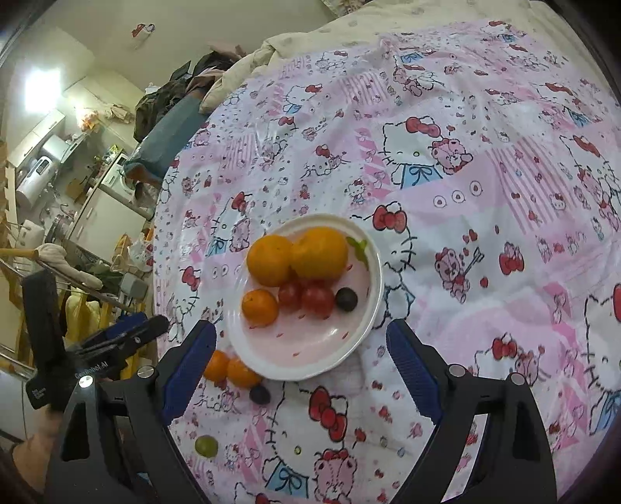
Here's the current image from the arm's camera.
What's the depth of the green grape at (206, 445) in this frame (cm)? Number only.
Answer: 21.2
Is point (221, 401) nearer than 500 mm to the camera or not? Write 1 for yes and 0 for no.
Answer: 1
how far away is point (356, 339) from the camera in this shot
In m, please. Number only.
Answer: 0.195
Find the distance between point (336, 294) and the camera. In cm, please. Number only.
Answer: 23.8
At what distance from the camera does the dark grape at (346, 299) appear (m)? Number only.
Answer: 0.230
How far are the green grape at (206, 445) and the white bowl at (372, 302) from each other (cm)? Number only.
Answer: 26.5
